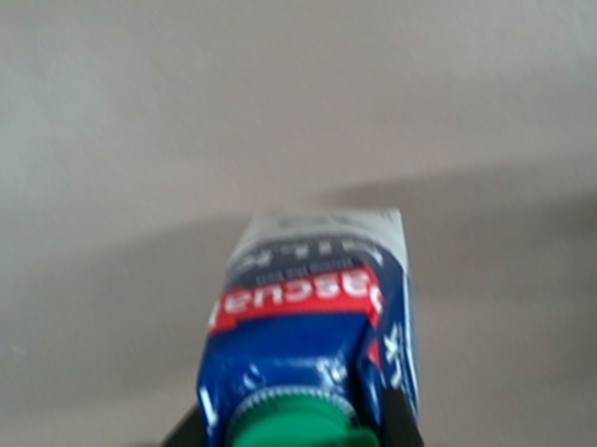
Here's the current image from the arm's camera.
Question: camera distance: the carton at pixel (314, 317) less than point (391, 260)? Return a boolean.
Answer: True

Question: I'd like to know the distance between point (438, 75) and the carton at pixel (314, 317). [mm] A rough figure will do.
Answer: 270 mm.

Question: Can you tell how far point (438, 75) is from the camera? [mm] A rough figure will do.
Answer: 380 mm.

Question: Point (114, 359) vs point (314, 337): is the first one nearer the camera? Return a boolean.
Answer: False

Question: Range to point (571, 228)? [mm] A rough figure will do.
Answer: 399 mm.

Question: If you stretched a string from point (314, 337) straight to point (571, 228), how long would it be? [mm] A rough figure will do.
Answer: 310 mm.

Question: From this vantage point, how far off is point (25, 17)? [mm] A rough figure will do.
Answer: 378 mm.

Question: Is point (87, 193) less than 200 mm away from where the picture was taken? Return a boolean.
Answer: False

